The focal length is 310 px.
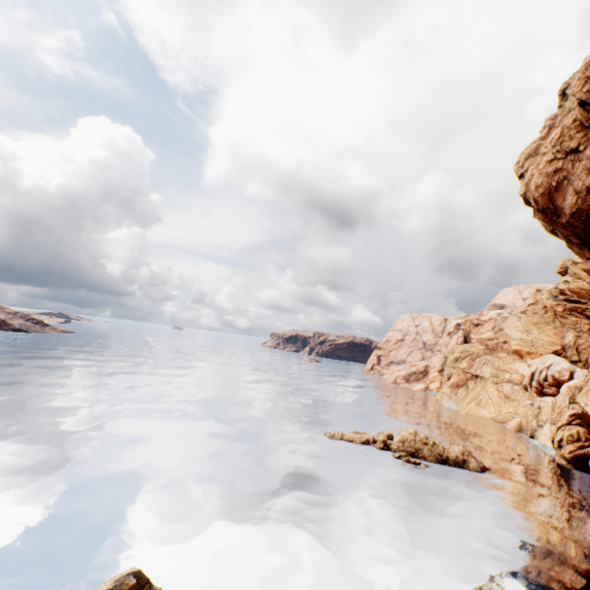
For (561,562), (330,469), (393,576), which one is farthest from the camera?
(330,469)

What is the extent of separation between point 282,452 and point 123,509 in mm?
15125

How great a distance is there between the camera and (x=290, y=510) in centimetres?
2058

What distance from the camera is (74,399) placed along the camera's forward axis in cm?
3944

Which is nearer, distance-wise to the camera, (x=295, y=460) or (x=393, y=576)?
(x=393, y=576)

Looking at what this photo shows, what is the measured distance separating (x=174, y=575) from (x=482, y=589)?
15.2m

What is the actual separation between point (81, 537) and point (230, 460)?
12702mm

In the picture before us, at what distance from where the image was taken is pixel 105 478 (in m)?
21.7

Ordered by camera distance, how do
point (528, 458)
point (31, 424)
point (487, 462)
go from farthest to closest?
point (528, 458), point (487, 462), point (31, 424)

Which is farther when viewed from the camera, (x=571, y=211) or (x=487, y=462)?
(x=487, y=462)

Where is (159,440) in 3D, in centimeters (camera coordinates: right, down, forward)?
(-1272, 1377, 2959)

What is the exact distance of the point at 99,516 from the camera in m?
17.7

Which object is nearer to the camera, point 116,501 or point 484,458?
point 116,501

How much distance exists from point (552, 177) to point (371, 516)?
2680 cm

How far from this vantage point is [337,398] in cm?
6287

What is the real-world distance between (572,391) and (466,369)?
28043 millimetres

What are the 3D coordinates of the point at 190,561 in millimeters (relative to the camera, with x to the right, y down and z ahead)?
(-5048, 12966, 15263)

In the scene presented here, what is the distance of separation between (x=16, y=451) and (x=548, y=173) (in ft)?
146

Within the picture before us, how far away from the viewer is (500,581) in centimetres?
1633

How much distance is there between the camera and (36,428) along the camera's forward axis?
94.5 feet

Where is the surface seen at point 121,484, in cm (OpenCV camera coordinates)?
(-1168, 1283, 2126)

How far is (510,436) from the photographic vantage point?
4866 centimetres

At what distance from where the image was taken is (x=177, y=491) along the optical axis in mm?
21222
